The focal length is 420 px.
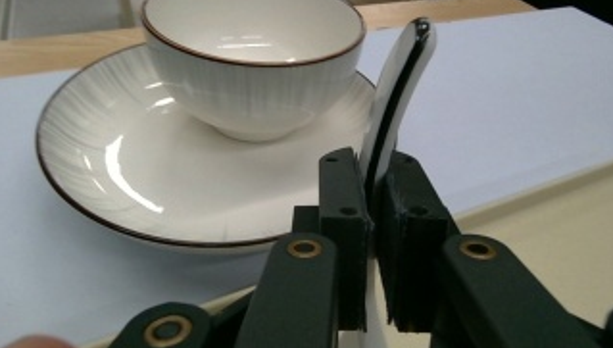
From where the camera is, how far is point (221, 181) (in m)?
0.22

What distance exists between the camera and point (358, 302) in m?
0.08

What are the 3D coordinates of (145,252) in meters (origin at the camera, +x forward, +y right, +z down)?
(0.193, -0.073, 0.036)

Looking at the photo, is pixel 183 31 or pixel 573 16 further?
pixel 573 16

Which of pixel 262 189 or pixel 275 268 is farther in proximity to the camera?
pixel 262 189

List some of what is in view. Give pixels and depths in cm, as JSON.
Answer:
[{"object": "white ceramic spoon", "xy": [400, 93], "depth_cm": 8.8}, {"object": "white bowl", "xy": [250, 35], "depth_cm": 26.9}, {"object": "white plate", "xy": [127, 170], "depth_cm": 21.8}]

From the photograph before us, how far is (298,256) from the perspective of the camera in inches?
2.78

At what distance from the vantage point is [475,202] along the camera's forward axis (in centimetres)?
23.5

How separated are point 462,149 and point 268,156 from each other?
12.9cm

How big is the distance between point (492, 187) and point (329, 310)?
0.22 m

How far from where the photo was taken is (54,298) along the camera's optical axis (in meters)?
0.17

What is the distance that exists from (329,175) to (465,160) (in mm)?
193

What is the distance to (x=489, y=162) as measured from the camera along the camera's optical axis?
0.864 feet

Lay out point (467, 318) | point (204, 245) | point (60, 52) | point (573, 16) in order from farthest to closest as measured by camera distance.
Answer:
point (573, 16)
point (60, 52)
point (204, 245)
point (467, 318)

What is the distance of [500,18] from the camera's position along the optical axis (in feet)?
1.47

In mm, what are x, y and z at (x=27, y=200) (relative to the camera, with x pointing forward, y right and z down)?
(210, -137, 13)

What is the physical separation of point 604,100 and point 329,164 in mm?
342

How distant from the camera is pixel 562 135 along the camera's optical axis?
29.3cm
